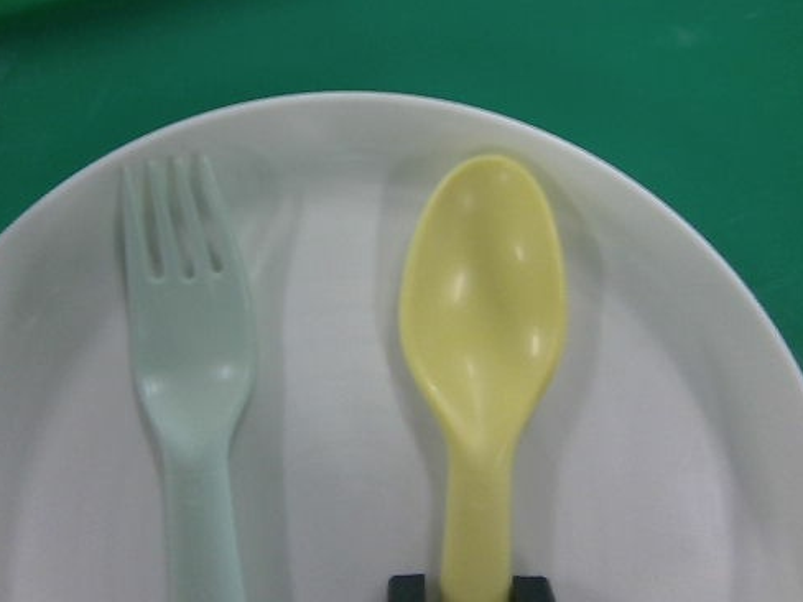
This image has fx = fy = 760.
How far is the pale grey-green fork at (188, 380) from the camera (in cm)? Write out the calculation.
Physical size ≈ 2.4 cm
Opposite edges: (136, 385), (254, 374)
Apparent size = √((254 - 136)² + (385 - 374)²) = 119 px
Distance from the camera = focal length · physical size / apparent size = 760 · 2.4 / 119 = 15.3 cm
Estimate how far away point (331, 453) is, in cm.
15.6
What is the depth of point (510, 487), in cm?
15.4
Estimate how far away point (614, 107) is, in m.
0.170
